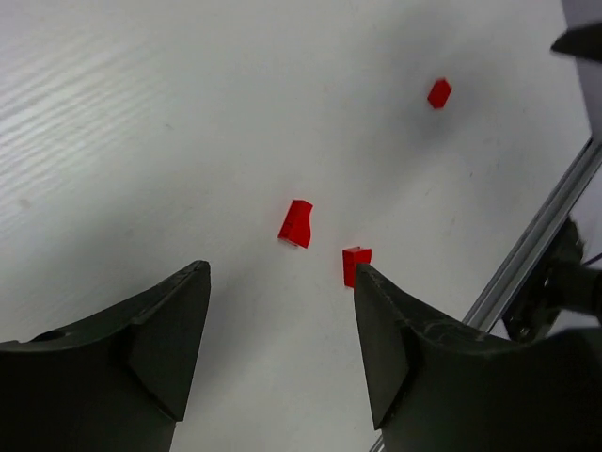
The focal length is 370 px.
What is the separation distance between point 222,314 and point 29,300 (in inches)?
4.53

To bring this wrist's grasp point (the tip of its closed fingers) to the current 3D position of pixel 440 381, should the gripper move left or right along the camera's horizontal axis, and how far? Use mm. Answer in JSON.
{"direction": "right", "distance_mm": 29}

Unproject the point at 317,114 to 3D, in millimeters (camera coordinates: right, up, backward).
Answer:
(19, 91, -290)

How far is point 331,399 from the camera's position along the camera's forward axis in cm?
32.5

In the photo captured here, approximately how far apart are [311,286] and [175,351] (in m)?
0.200

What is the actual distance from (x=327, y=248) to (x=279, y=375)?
10.9 cm

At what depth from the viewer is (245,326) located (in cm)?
27.3

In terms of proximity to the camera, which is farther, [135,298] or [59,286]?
[59,286]

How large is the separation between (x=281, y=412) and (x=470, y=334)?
0.850 feet

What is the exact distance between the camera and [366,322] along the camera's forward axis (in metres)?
0.122

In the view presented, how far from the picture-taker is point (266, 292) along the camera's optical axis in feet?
0.920

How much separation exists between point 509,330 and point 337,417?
274 mm

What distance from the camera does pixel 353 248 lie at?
32.1 centimetres

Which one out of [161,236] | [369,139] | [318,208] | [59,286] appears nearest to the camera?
[59,286]

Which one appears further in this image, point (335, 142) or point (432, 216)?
point (432, 216)

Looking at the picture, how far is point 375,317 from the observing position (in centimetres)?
10.9

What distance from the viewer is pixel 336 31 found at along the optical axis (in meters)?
0.293

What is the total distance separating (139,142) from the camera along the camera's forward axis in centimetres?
22.4

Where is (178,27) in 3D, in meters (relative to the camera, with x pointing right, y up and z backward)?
(-0.073, 0.127, -0.230)

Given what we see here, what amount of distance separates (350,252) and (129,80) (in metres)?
0.203

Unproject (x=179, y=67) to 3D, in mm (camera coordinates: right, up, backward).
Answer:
(-73, 103, -233)

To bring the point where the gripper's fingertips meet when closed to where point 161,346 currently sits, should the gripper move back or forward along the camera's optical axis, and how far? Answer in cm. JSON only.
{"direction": "back", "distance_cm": 5.1}

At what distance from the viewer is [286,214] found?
28.3 cm

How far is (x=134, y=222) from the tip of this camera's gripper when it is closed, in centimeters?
12.3

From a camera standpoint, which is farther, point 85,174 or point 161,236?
point 161,236

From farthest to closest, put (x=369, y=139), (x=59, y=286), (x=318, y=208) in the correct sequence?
(x=369, y=139) > (x=318, y=208) > (x=59, y=286)

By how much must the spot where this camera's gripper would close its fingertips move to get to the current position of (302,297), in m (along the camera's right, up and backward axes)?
(0.012, -0.037, -0.149)
